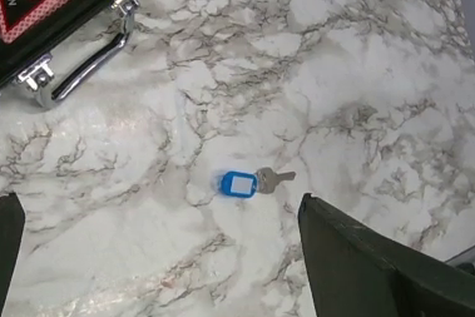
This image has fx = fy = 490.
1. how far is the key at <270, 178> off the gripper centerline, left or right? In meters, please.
Something like 0.093 m to the right.
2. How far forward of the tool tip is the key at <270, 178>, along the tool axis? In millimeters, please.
Around 199 mm forward.
